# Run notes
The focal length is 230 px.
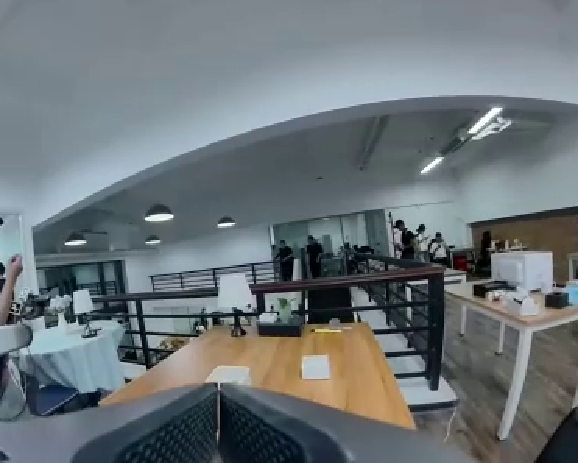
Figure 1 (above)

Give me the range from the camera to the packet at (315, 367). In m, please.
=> 0.79m.
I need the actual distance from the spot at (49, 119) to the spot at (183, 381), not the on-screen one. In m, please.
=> About 4.05m.
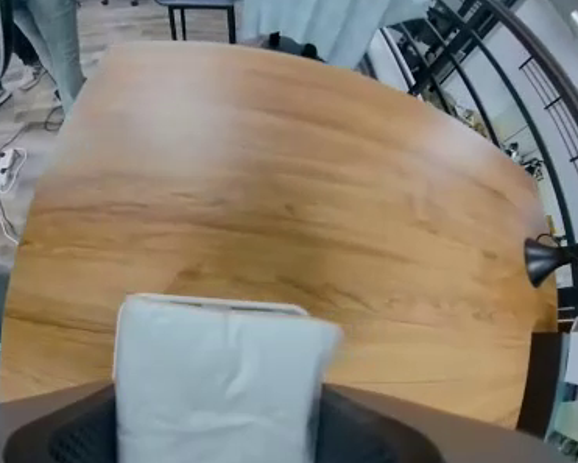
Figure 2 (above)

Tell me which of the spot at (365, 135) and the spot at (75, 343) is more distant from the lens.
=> The spot at (365, 135) is further.
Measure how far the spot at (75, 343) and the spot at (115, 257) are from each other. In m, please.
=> Straight line: 0.09m.
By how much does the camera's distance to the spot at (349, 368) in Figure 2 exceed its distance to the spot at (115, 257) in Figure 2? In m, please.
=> 0.03m farther.
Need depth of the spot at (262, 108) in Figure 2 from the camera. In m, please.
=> The depth is 0.29m.
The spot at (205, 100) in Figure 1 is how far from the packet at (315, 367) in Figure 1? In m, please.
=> About 2.13m.
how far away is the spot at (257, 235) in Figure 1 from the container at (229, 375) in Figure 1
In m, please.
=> Roughly 6.41m.
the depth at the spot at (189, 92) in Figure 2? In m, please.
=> The camera is 0.27m from the spot at (189, 92) in Figure 2.
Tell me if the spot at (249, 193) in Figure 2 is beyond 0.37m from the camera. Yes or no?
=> no
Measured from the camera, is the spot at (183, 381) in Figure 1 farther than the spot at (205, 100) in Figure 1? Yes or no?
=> no
